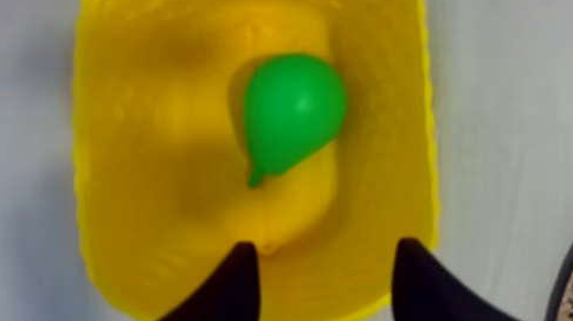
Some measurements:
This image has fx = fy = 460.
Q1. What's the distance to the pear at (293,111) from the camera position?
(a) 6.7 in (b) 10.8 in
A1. b

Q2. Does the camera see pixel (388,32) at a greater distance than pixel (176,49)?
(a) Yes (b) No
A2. b

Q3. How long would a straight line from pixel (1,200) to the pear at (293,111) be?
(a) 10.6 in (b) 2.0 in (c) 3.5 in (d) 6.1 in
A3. a

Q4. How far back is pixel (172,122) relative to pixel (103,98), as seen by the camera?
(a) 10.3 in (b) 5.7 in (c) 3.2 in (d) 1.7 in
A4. c

